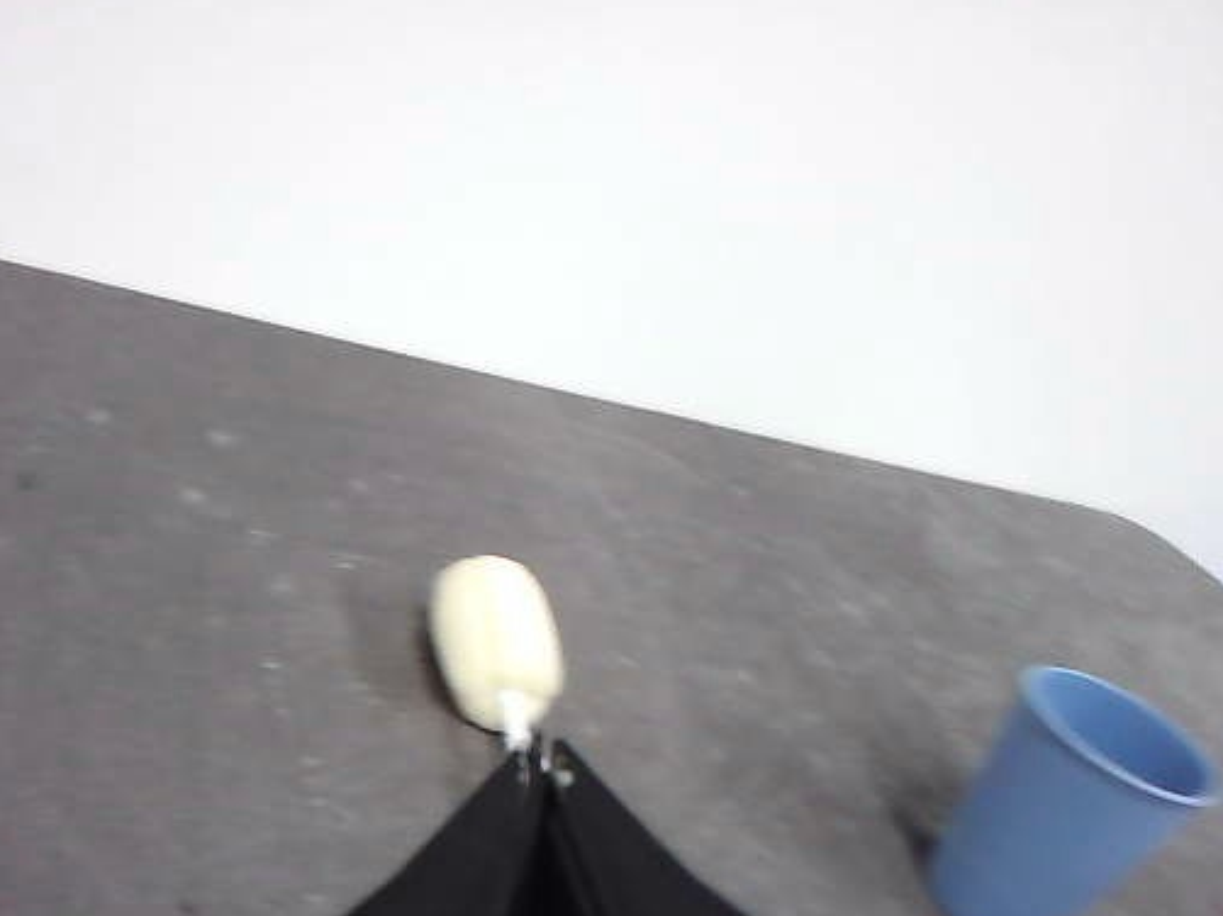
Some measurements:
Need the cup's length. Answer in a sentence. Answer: I'd say 5.1 inches.
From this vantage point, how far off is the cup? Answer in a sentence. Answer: The depth is 17.5 inches.
